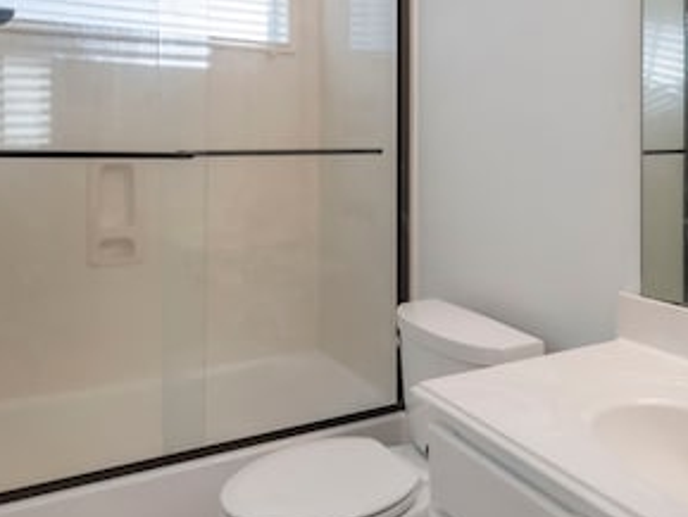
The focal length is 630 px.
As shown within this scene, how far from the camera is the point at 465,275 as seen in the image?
1939mm

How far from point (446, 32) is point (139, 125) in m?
1.06

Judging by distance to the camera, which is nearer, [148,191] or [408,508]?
[408,508]

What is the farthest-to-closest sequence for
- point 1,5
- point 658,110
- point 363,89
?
1. point 363,89
2. point 1,5
3. point 658,110

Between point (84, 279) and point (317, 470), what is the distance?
3.89 ft

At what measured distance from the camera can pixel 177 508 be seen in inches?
73.4

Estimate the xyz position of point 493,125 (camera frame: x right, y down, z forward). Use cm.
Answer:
(43, -39, 175)

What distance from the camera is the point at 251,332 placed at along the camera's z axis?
7.88 ft

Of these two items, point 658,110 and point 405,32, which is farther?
point 405,32

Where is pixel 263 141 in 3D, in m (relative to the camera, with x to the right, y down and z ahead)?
(-0.31, -0.46, 2.36)

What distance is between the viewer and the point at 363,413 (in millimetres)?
2251

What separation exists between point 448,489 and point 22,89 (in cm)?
172

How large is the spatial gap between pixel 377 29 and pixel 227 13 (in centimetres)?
56

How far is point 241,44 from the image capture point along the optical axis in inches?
89.6

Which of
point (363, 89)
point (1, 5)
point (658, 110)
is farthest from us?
point (363, 89)

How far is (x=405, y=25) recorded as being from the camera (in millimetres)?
2073

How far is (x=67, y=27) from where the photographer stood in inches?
77.9

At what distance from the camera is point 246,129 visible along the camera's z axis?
233 centimetres

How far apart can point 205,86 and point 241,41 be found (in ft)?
0.82

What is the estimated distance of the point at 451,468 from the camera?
106 cm

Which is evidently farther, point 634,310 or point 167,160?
point 167,160

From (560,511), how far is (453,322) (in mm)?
884

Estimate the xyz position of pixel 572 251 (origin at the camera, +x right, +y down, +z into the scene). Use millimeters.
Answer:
(555, -27, 1530)
